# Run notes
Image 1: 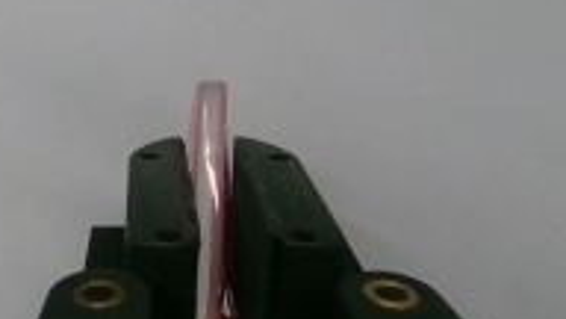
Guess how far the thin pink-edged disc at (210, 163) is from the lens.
around 9.8 cm
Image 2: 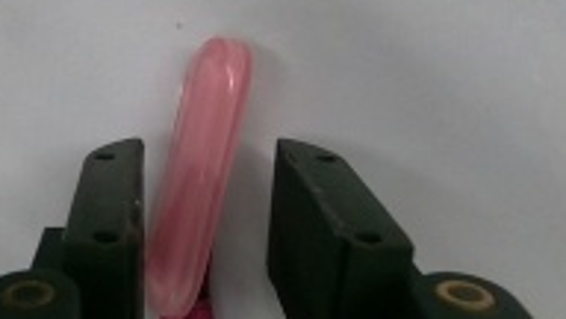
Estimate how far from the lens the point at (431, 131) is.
around 12.1 cm
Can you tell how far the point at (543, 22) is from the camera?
around 12.4 cm
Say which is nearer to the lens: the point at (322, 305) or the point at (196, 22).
the point at (322, 305)
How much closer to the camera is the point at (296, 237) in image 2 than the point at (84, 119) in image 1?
6.3 cm
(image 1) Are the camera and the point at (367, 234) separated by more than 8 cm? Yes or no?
yes
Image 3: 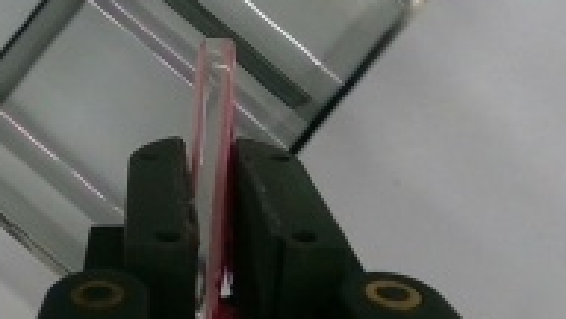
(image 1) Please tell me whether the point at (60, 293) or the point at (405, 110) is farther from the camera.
the point at (405, 110)
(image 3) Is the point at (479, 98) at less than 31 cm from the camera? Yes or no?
yes
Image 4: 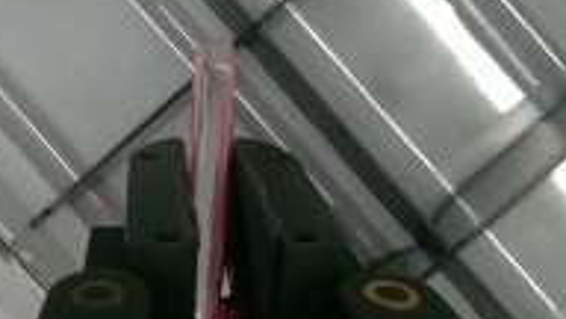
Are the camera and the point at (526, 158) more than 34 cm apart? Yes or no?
no
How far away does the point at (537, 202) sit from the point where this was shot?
around 16.4 cm
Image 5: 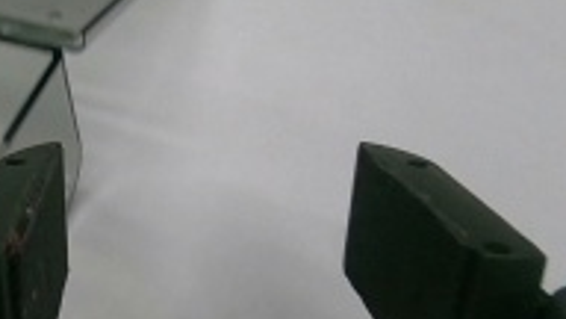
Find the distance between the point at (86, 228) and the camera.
around 15.8 cm
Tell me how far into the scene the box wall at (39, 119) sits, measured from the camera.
around 12.8 cm
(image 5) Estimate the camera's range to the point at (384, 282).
around 9.4 cm
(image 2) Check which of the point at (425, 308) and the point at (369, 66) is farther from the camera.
the point at (369, 66)
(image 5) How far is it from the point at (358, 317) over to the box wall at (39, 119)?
around 8.5 cm
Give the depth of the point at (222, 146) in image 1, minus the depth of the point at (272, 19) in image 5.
-10.7 cm
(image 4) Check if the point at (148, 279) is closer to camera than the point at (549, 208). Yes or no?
yes
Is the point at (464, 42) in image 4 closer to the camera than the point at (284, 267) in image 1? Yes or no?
no
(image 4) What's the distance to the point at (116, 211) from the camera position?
around 14.8 cm
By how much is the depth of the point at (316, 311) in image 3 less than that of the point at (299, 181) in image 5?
9.5 cm
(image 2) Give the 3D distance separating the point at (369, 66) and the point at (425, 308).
around 5.7 cm
